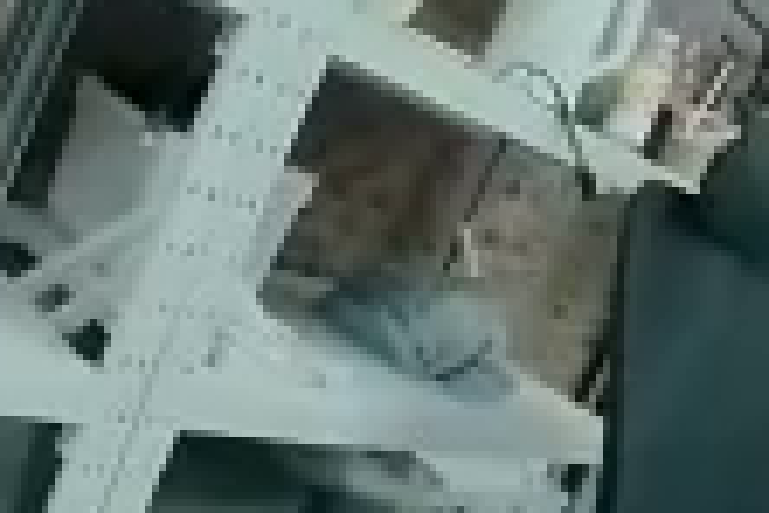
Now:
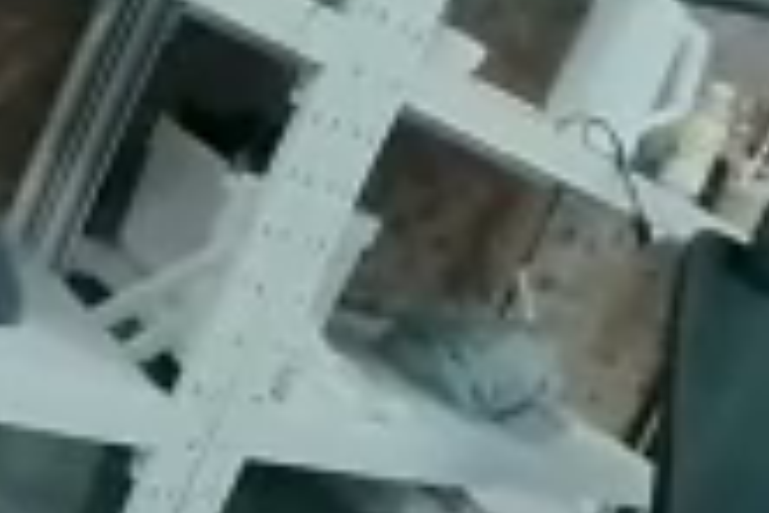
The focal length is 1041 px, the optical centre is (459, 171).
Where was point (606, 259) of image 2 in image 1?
[550, 212]
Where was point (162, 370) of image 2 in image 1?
[89, 341]
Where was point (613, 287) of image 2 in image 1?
[557, 240]
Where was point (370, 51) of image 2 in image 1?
[297, 2]
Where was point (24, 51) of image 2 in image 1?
out of view
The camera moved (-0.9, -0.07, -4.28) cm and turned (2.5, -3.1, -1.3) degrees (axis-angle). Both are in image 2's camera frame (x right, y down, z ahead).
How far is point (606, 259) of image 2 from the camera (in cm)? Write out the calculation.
In image 1: (550, 212)
Lens distortion: small
With the camera's turn undone = (550, 212) rotated by (-2.5, 3.1, 1.3) degrees = (606, 261)
Disparity in y = 261 - 259 = 2 px, too small to triangulate
Depth ~ 225.3 cm
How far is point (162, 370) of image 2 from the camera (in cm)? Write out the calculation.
In image 1: (89, 341)
Lens distortion: too large to triangulate
Depth ~ 118.9 cm
